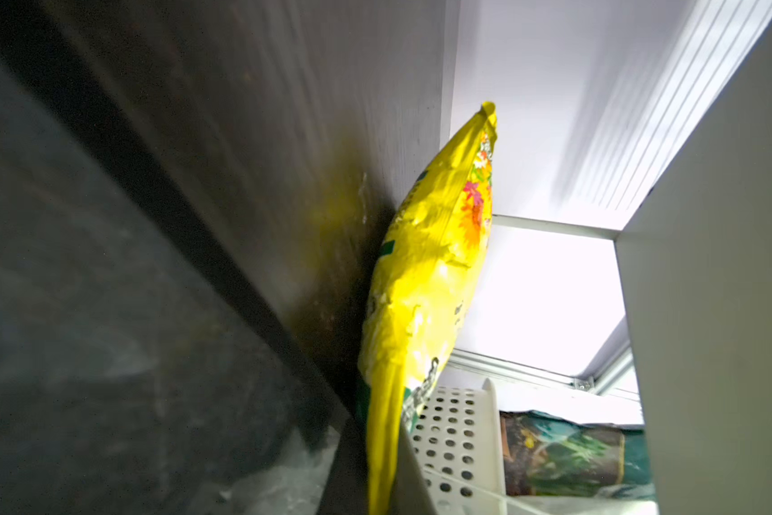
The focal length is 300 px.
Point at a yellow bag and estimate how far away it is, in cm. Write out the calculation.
Position in the image: (436, 240)
Opposite edges: (368, 461), (475, 114)
Size in the image = sqrt((475 - 368)^2 + (461 - 114)^2) = 363 px
Physical size: about 11.5 cm
Distance = focal length * physical size / size in the image = 300 * 11.5 / 363 = 9.5 cm
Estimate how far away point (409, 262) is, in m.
0.094
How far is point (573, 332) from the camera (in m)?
0.632
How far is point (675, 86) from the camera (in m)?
0.330
